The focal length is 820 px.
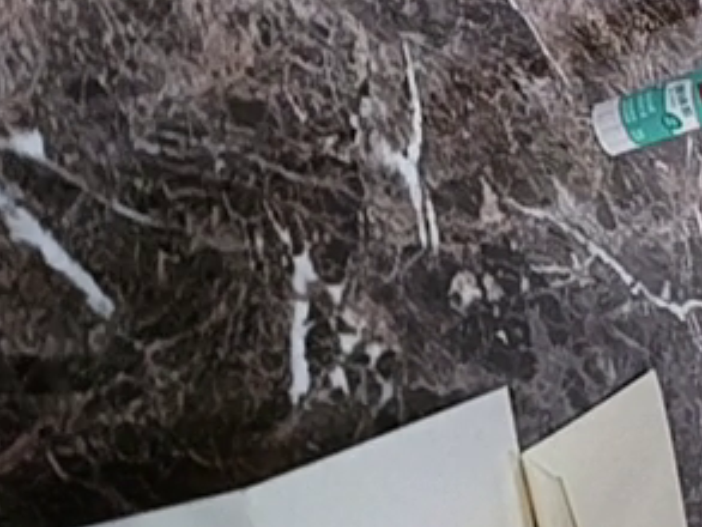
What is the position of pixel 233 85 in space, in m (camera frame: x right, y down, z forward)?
(-0.030, -0.047, 0.212)

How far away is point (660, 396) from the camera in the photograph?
0.341 metres

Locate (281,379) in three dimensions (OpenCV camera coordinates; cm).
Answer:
(-1.7, 2.9, 20.1)

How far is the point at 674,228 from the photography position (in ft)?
1.279

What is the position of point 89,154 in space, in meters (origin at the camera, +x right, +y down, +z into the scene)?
(-0.058, -0.025, 0.178)

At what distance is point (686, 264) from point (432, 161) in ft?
0.637

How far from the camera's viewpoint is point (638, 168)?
1.226 feet

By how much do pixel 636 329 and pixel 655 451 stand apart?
0.171ft

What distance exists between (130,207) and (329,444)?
78 millimetres

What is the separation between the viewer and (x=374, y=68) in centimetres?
25.4

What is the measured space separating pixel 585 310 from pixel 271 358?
156 millimetres

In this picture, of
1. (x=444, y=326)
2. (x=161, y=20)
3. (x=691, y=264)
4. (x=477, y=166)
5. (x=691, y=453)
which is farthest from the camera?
(x=691, y=264)

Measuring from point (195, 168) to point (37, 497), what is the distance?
0.087 metres

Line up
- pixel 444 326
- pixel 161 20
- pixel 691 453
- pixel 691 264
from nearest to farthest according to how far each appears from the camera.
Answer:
pixel 161 20
pixel 444 326
pixel 691 453
pixel 691 264

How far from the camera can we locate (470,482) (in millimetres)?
242

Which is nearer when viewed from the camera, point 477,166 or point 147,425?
point 147,425

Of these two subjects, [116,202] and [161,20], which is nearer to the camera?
[116,202]

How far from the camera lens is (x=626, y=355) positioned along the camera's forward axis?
32.8cm

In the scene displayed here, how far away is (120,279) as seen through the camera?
0.176m

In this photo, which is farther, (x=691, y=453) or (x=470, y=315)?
(x=691, y=453)

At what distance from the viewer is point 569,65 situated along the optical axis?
0.347 metres

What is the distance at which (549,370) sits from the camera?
0.935 feet
